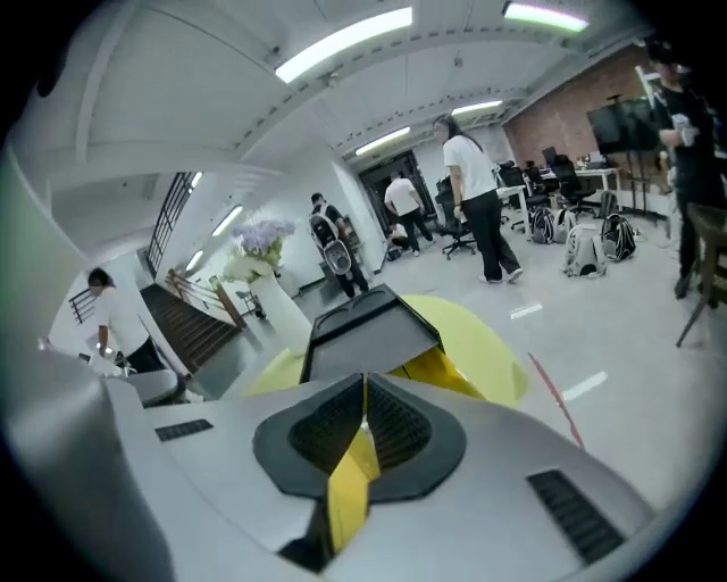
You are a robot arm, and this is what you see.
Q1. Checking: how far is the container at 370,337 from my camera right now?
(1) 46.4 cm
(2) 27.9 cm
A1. 2

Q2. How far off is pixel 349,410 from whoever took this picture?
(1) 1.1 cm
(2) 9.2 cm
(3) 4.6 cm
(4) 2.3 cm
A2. 2

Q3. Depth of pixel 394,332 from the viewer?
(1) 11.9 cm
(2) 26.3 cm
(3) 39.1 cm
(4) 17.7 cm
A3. 2

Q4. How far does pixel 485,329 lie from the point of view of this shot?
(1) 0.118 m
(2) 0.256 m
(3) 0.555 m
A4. 2

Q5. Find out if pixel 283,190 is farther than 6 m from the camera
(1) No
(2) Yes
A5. 1

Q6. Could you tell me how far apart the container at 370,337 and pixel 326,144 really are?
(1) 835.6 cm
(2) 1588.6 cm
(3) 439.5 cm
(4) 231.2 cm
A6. 3

